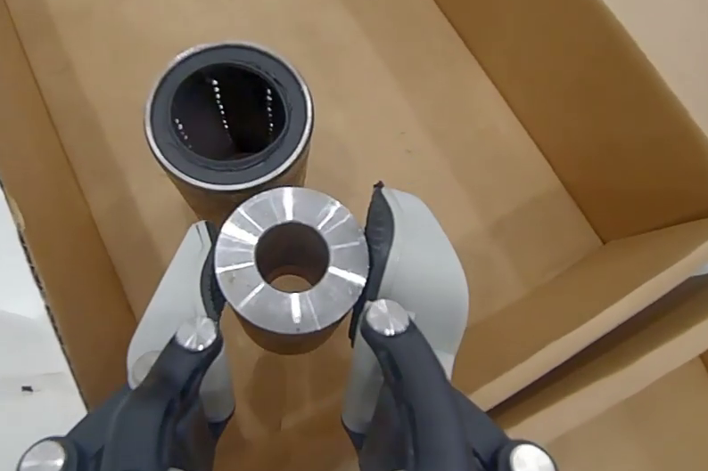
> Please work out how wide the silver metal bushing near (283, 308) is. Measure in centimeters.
3.8 centimeters
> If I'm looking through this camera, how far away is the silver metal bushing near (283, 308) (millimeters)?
102 millimeters
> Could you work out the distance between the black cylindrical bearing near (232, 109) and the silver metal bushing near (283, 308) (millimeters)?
72 millimeters
